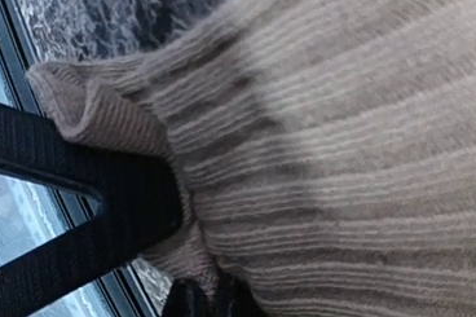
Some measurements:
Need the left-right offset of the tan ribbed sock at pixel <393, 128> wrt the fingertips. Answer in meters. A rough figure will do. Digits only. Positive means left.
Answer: -0.02
